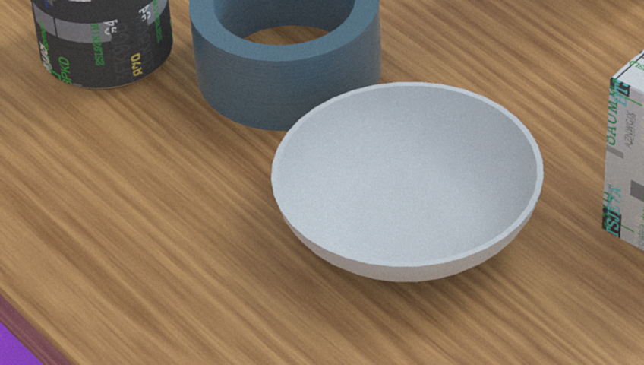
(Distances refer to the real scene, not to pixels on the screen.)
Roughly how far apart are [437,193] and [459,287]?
6.4cm

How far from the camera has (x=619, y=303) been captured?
1057 millimetres

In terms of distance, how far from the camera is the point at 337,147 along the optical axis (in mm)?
1125

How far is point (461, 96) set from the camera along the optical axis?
1122 millimetres

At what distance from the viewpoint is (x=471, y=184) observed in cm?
111.5

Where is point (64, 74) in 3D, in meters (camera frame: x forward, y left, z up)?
(1.186, 0.139, 0.059)

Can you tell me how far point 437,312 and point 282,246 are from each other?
0.297 ft

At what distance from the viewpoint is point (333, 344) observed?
3.432ft

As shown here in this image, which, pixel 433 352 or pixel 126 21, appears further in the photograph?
pixel 126 21

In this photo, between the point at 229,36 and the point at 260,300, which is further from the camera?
the point at 229,36

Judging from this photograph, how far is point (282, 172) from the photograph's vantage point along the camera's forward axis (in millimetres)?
1093

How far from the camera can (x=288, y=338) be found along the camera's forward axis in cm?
105.0

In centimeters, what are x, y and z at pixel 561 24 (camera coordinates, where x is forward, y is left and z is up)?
(121.4, -13.3, 8.7)

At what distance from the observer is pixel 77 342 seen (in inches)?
41.54

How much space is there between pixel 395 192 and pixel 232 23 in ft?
0.507

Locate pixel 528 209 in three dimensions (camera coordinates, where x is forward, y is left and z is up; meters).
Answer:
(1.055, -0.099, -0.013)

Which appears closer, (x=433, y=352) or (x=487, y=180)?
(x=433, y=352)

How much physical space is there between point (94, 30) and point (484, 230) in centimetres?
23.7

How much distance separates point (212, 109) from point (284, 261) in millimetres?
124

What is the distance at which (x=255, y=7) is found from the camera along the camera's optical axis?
1211mm

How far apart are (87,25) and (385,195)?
7.26 inches
